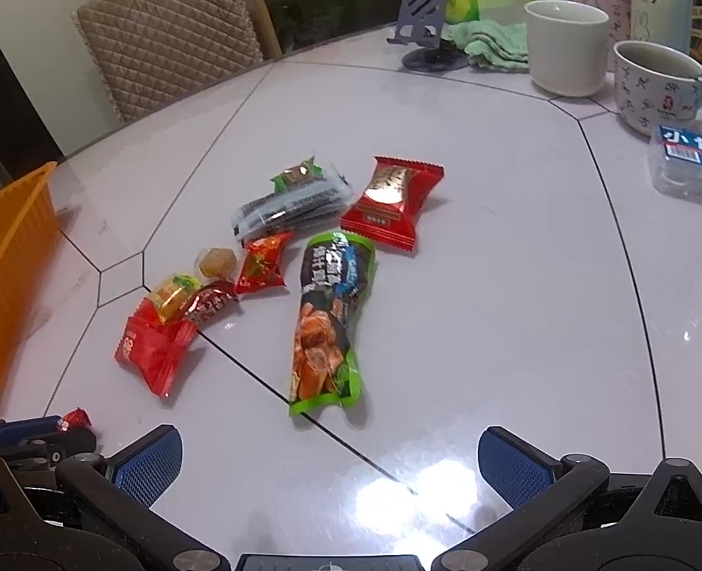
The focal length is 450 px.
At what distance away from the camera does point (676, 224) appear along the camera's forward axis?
0.262m

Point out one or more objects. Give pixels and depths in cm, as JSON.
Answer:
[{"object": "white mug", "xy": [565, 47], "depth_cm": 34.7}, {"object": "small red candy", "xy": [76, 419], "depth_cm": 23.3}, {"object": "long green snack bag", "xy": [331, 319], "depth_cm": 23.6}, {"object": "worktop", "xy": [514, 295], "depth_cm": 25.4}, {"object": "red square packet", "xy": [388, 200], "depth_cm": 28.9}]

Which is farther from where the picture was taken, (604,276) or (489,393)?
(604,276)

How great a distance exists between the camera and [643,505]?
6.1 cm

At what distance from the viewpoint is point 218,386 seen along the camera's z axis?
0.835 ft

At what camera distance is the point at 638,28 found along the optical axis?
0.344 metres

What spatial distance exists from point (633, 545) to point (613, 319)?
0.681 feet

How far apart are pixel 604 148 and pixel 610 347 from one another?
0.660ft

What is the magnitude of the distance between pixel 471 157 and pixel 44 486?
35.3 centimetres

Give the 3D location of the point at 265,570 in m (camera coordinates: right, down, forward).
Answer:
(-0.011, 0.038, 0.052)

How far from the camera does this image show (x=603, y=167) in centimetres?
31.4

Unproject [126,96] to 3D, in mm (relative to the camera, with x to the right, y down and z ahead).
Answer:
(-595, -520, 1047)

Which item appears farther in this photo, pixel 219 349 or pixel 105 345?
pixel 105 345

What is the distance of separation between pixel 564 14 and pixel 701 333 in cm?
34.0

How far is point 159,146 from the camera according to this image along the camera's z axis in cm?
50.3

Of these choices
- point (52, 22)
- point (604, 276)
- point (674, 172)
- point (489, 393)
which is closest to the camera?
point (489, 393)

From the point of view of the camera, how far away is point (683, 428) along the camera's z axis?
17.7 centimetres

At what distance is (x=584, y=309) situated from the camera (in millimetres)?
238
